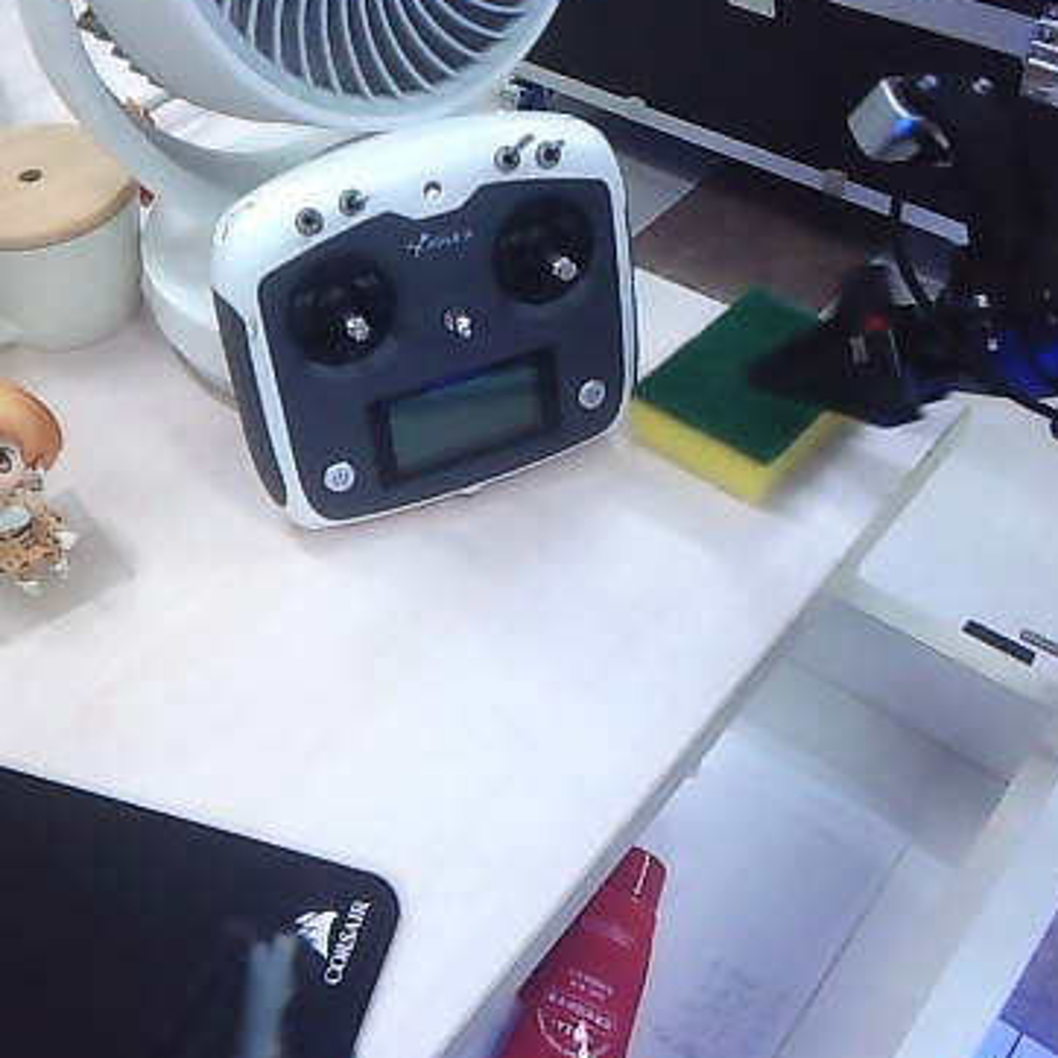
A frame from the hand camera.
the remote controller est. width	17.2 centimeters
depth to the remote controller	53.3 centimeters
d(the white drawer near (916, 849), the remote controller near (434, 322))	33.9 centimeters
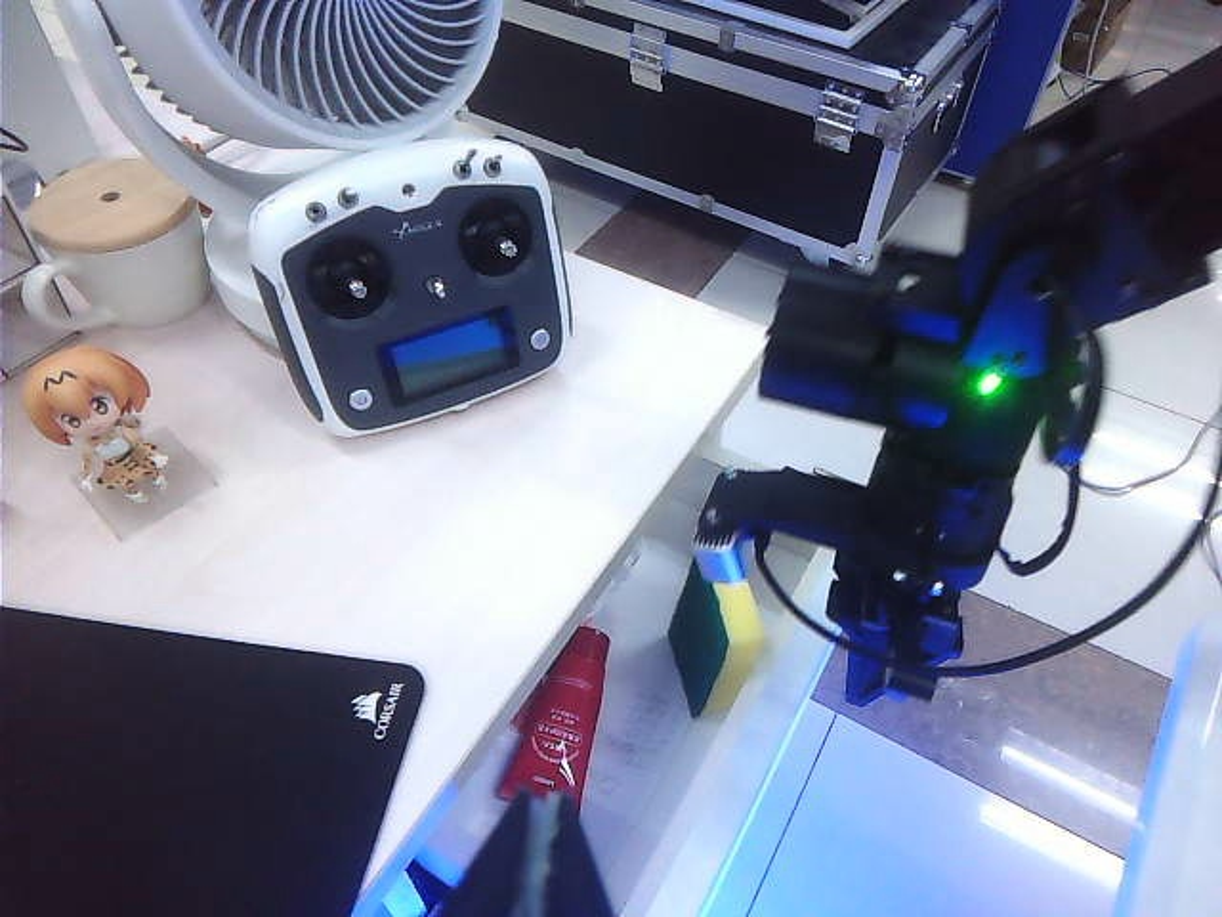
depth to the remote controller	50.1 centimeters
d(the black flight case near (762, 98), the drawer near (776, 746))	149.2 centimeters
